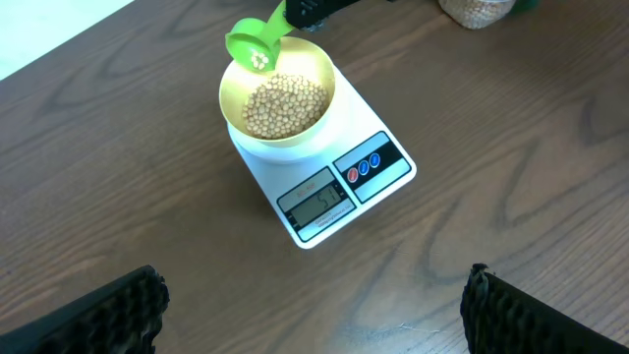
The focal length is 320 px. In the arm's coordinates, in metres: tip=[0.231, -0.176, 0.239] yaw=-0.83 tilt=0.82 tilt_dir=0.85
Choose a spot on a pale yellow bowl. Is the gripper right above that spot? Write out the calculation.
Pale yellow bowl: at (305, 60)
Going straight down, the gripper lands at: (344, 295)
Error right in the picture ≈ -0.033 m
Error up in the picture ≈ 0.236 m
Picture right, in the arm's axes = (cos(yaw), sin(yaw)) = (cos(-0.83), sin(-0.83)) = (0.675, -0.738)
Picture up, in the arm's axes = (-sin(yaw), cos(yaw)) = (0.738, 0.675)
Move = error right × picture right + error up × picture up = -0.033 × (0.675, -0.738) + 0.236 × (0.738, 0.675) = (0.152, 0.184) m
Goal = tip + move = (0.231, -0.176) + (0.152, 0.184) = (0.383, 0.008) m
Distance to move = √(0.152² + 0.184²) = 0.239 m
Lined up (within 0.02 m)? 0.239 ≥ 0.02, so no
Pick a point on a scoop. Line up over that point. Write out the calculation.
Scoop: at (252, 39)
Going straight down, the gripper lands at: (344, 295)
Error right in the picture ≈ -0.064 m
Error up in the picture ≈ 0.191 m
Picture right, in the arm's axes = (cos(yaw), sin(yaw)) = (cos(-0.83), sin(-0.83)) = (0.675, -0.738)
Picture up, in the arm's axes = (-sin(yaw), cos(yaw)) = (0.738, 0.675)
Move = error right × picture right + error up × picture up = -0.064 × (0.675, -0.738) + 0.191 × (0.738, 0.675) = (0.098, 0.176) m
Goal = tip + move = (0.231, -0.176) + (0.098, 0.176) = (0.329, 0.000) m
Distance to move = √(0.098² + 0.176²) = 0.201 m
Lined up before moving (within 0.02 m)? 0.201 ≥ 0.02, so no
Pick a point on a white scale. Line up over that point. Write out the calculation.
White scale: at (326, 177)
Going straight down, the gripper lands at: (344, 295)
Error right in the picture ≈ -0.015 m
Error up in the picture ≈ 0.119 m
Picture right, in the arm's axes = (cos(yaw), sin(yaw)) = (cos(-0.83), sin(-0.83)) = (0.675, -0.738)
Picture up, in the arm's axes = (-sin(yaw), cos(yaw)) = (0.738, 0.675)
Move = error right × picture right + error up × picture up = -0.015 × (0.675, -0.738) + 0.119 × (0.738, 0.675) = (0.078, 0.091) m
Goal = tip + move = (0.231, -0.176) + (0.078, 0.091) = (0.309, -0.085) m
Distance to move = √(0.078² + 0.091²) = 0.120 m
Lined up before moving (within 0.02 m)? 0.120 ≥ 0.02, so no
